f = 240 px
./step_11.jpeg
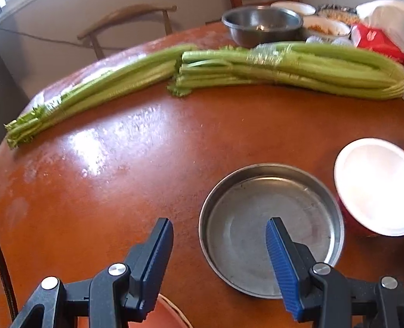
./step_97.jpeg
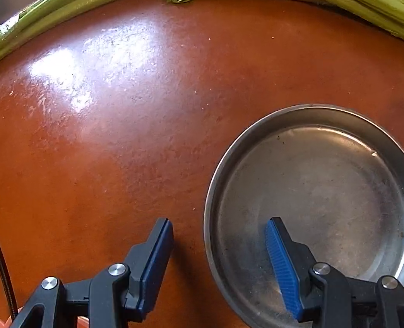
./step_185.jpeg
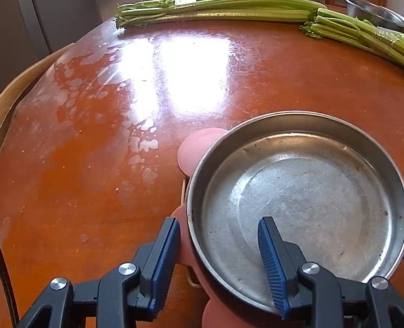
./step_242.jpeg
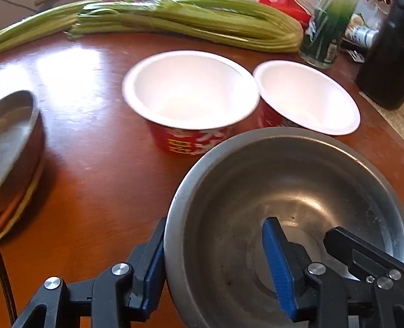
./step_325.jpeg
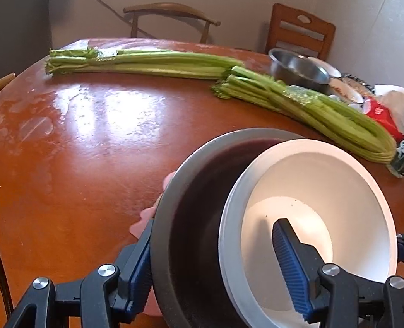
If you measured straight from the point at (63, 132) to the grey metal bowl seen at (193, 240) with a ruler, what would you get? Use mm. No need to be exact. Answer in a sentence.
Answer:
A straight line from the point at (63, 132) to the grey metal bowl seen at (193, 240) would be 286 millimeters long.
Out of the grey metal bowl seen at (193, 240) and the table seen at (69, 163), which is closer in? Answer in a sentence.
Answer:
For the grey metal bowl seen at (193, 240) versus the table seen at (69, 163), closer to the camera is the grey metal bowl.
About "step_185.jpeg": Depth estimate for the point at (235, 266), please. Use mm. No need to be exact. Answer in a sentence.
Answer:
The depth at the point at (235, 266) is 118 millimeters.
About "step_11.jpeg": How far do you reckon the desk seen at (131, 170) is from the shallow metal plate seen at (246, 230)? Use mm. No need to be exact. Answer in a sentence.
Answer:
The Euclidean distance from the desk seen at (131, 170) to the shallow metal plate seen at (246, 230) measures 161 millimeters.
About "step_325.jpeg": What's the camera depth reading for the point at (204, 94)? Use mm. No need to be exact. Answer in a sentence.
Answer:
From the lens, the point at (204, 94) is about 431 millimeters away.
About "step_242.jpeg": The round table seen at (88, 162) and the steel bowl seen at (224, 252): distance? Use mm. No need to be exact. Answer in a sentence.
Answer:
Taking depth into account, the round table seen at (88, 162) and the steel bowl seen at (224, 252) are 137 millimeters apart.
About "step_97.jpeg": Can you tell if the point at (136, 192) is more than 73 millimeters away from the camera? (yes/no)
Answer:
Yes
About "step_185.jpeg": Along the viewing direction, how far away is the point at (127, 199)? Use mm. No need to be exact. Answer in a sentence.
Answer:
Judging by eye, the point at (127, 199) is 181 millimeters from the camera.
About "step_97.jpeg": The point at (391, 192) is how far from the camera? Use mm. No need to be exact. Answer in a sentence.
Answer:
The distance between the lens and the point at (391, 192) is 114 millimeters.
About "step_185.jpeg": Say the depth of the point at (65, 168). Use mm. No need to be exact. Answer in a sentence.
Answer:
The range from the camera to the point at (65, 168) is 201 millimeters.
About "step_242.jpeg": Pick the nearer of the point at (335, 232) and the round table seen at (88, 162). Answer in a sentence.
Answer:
Between the point at (335, 232) and the round table seen at (88, 162), the one closer to the camera is the point at (335, 232).
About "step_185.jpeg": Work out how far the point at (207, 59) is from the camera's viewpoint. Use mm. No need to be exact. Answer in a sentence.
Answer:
Along the camera's viewing axis, the point at (207, 59) is 295 millimeters out.
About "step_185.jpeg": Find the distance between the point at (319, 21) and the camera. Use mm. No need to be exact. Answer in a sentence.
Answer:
The z-distance from the camera to the point at (319, 21) is 335 millimeters.
